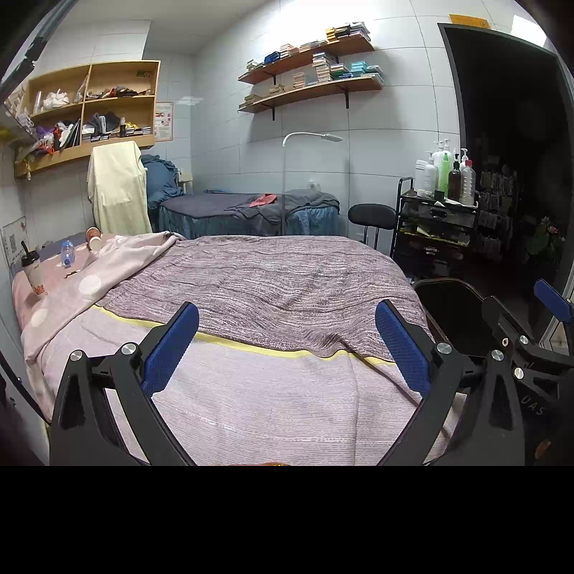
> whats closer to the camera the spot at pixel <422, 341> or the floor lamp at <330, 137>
spot at pixel <422, 341>
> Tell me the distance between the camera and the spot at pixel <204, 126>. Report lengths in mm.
2416
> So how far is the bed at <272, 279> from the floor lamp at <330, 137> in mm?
1059
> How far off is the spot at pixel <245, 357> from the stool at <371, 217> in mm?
1097
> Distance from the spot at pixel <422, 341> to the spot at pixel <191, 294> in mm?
419
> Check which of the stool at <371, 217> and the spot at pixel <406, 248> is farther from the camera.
stool at <371, 217>
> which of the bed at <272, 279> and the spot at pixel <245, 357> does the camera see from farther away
bed at <272, 279>
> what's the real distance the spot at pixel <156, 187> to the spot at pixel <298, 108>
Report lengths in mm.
1650
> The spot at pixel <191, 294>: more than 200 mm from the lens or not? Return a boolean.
True
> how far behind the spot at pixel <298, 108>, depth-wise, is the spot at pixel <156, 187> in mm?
528
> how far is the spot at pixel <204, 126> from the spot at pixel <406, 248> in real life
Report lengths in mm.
2686
